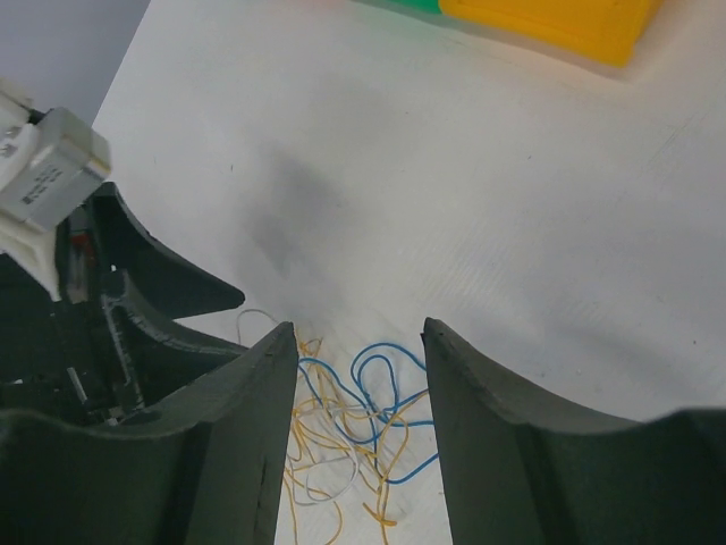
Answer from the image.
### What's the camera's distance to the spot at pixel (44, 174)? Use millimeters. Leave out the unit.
172

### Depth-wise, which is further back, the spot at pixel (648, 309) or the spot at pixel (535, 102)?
spot at pixel (535, 102)

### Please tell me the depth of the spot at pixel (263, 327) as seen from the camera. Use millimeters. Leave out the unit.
362

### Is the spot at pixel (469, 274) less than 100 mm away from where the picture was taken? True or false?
False.

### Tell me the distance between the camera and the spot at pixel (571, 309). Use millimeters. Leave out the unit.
242

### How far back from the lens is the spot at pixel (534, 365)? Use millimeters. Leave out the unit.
248

